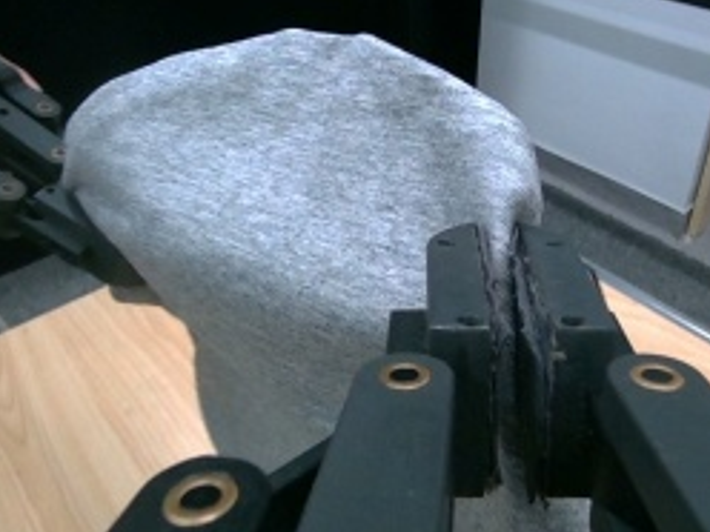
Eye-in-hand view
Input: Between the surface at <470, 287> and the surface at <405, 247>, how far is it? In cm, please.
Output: My estimate is 3.2 centimetres.
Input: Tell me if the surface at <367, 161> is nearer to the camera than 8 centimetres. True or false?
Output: False
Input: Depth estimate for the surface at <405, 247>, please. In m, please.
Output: Roughly 0.117 metres.
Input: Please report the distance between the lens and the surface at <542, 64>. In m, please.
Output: 1.613 metres or so.
